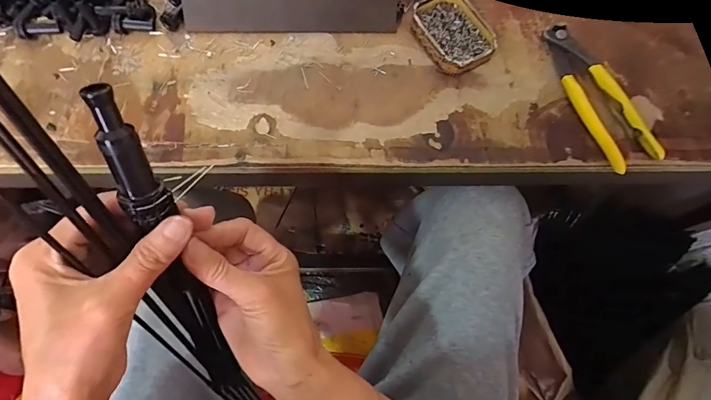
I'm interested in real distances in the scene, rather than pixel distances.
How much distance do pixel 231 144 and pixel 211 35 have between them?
0.424 feet

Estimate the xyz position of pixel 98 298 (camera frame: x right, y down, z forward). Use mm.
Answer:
(-135, 51, 212)

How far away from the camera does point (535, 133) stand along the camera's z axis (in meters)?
0.385

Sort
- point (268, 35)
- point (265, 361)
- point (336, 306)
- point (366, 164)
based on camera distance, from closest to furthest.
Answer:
point (265, 361)
point (366, 164)
point (268, 35)
point (336, 306)

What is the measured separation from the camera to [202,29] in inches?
16.55

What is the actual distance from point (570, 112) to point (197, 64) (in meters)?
0.371

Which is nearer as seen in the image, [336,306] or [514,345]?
[514,345]

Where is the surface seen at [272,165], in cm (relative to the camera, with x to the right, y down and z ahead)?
(-7.7, -3.2, 37.6)

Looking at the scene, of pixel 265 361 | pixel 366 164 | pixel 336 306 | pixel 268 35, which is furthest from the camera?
pixel 336 306

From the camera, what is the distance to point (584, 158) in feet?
1.229

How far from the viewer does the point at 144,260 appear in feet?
0.736

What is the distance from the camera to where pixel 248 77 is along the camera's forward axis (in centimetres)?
40.5

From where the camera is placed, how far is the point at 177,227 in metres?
0.230

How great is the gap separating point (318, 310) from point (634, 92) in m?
0.793

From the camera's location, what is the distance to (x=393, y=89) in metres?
0.403

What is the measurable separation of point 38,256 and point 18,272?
0.013 meters

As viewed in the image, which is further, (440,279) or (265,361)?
(440,279)

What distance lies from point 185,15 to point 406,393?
44.5 cm

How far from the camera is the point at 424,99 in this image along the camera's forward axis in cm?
39.9

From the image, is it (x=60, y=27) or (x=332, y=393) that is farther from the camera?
(x=60, y=27)

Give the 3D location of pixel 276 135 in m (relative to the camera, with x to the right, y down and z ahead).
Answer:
(-0.075, -0.061, 0.384)

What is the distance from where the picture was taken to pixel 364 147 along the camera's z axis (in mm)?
379

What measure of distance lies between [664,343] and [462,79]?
1.687 feet
